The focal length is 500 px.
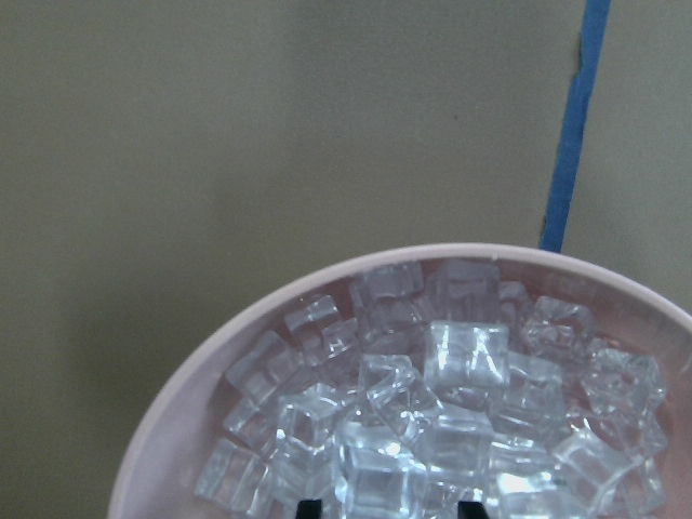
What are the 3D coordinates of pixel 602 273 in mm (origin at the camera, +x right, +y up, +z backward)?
(65, -4, -126)

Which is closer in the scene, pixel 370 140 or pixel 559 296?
pixel 559 296

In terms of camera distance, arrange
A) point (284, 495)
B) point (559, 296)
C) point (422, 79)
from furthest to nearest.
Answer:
point (422, 79) > point (284, 495) > point (559, 296)

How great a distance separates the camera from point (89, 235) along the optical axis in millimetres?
226

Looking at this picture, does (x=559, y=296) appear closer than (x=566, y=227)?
Yes

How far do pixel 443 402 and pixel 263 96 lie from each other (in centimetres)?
14.4

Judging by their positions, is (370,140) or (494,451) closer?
(494,451)

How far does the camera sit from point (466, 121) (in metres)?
0.22

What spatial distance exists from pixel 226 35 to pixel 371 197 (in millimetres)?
92

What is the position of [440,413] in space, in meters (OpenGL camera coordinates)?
(0.032, -0.054, -0.172)

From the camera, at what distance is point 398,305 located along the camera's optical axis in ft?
0.57

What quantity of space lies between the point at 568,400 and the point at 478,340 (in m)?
0.05

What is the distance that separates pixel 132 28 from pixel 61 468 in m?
0.21

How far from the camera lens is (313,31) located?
21.0 centimetres

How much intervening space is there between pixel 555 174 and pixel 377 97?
8.5 centimetres

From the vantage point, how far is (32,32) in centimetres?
21.2

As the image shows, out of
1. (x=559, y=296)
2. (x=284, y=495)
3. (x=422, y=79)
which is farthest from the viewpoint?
(x=422, y=79)

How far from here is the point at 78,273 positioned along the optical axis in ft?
0.75

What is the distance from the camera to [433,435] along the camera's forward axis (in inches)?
6.83

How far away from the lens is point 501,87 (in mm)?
213

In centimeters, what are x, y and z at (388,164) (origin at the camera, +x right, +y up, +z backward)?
(1.8, 4.1, -21.9)

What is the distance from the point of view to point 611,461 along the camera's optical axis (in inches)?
6.97
